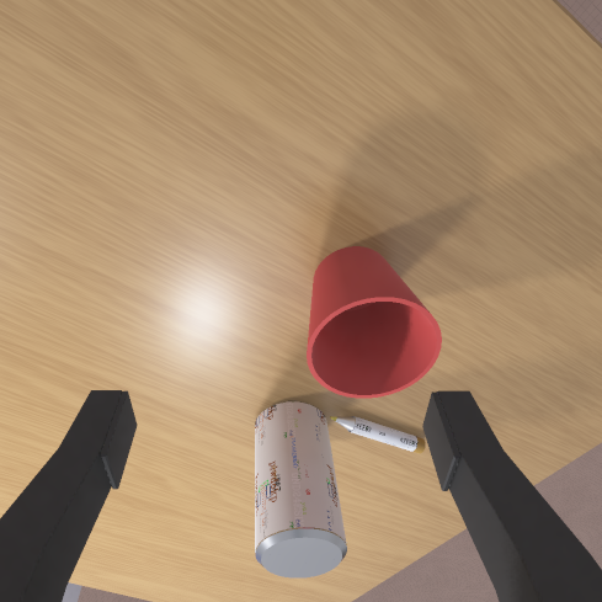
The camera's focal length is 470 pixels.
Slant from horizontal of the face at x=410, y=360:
81°
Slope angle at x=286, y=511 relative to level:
90°
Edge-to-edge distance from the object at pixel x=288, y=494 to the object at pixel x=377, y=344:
0.09 m
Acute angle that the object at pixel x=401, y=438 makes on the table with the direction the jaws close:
27°
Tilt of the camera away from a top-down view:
36°
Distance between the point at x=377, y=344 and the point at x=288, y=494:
0.13 m
